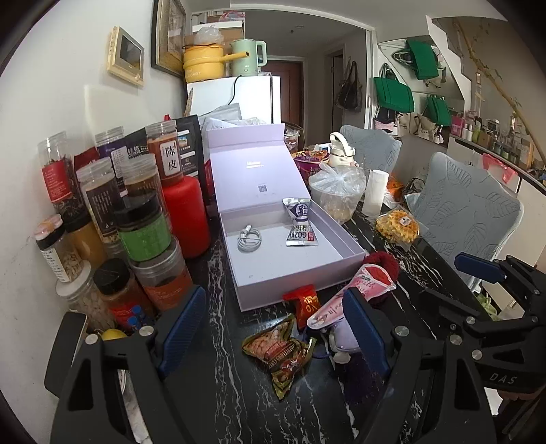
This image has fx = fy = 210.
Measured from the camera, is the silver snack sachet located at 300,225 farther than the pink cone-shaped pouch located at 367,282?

yes

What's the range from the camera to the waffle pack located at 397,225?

about 41.4 centimeters

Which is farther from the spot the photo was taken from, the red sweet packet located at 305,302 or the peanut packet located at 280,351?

the red sweet packet

